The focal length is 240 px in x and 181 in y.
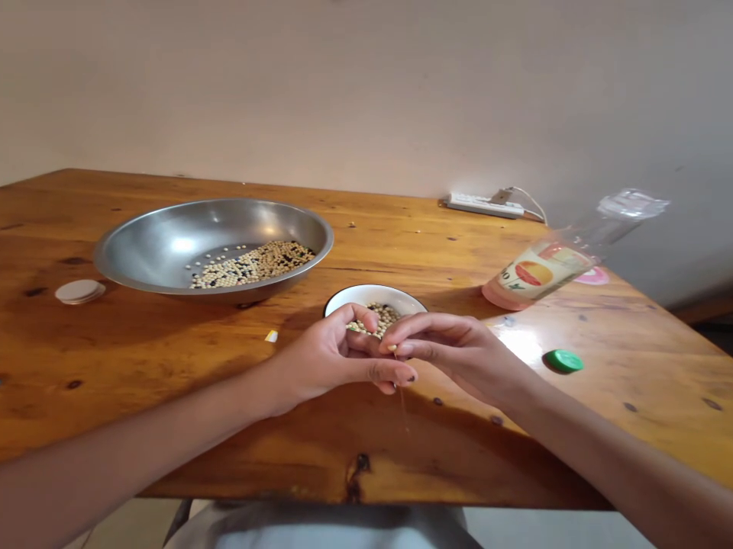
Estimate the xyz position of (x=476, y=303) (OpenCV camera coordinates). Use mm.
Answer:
(150, 54, 357)

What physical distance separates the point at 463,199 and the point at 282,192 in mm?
444

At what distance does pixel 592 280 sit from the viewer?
454 mm

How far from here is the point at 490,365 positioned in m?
0.170

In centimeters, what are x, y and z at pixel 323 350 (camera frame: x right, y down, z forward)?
(-3.0, 6.9, 16.0)

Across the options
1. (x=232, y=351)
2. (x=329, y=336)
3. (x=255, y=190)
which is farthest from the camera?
(x=255, y=190)

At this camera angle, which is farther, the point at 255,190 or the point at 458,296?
the point at 255,190

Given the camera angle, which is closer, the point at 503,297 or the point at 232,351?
the point at 232,351

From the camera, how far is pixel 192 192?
48.3 centimetres

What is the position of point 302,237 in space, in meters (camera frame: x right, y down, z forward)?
(-0.094, -0.072, 0.337)

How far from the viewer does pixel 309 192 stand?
1.941 feet

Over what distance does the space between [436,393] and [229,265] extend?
1.054 ft

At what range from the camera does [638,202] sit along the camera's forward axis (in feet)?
0.806

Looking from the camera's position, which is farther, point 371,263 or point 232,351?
point 371,263

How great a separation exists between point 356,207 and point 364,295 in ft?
1.173

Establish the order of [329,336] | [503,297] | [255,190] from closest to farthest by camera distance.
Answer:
[329,336] → [503,297] → [255,190]

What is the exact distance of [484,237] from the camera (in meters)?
0.521

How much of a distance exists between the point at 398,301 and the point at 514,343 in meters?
0.153

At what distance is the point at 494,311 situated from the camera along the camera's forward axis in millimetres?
354

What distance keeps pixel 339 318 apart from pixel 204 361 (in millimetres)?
154

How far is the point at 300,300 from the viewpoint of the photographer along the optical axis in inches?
11.77

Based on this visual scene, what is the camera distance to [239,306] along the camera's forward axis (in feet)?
0.894

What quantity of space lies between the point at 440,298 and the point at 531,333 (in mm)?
118
